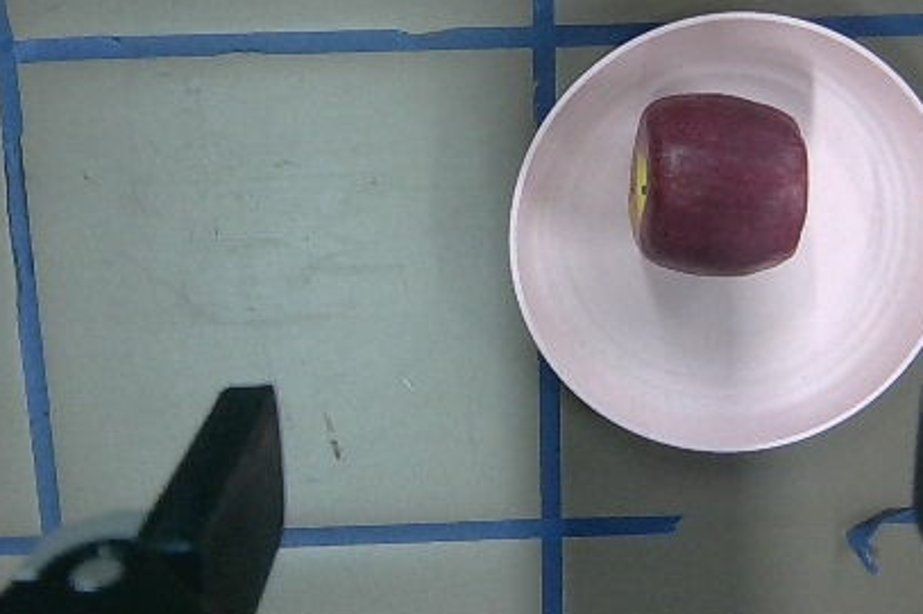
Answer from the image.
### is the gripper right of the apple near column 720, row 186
No.

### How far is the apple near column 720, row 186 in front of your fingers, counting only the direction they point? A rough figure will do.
Approx. 25 centimetres.

